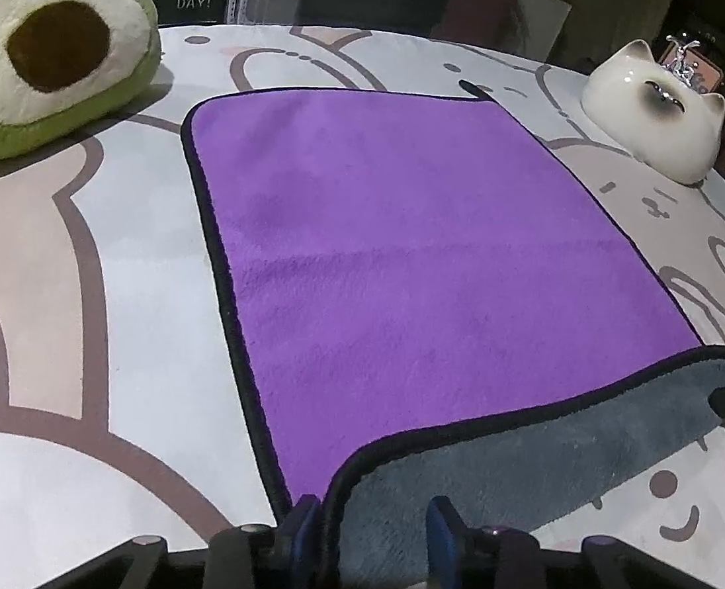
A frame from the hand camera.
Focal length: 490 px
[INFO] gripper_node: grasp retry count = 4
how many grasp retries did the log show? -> 4 retries
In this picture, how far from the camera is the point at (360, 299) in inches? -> 8.9 in.
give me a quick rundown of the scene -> A purple cloth with black edging lies on a table covering printed with cartoon animals, with its near edge folded over to show a grey underside at the gripper. An avocado plush sits at the upper left and a white cat-shaped ornament at the upper right.
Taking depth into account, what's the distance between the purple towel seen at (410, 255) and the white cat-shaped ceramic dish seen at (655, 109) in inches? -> 15.7 in.
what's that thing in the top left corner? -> It's a plush toy that looks like a halved avocado.
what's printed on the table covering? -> cartoon animals with brown outlines
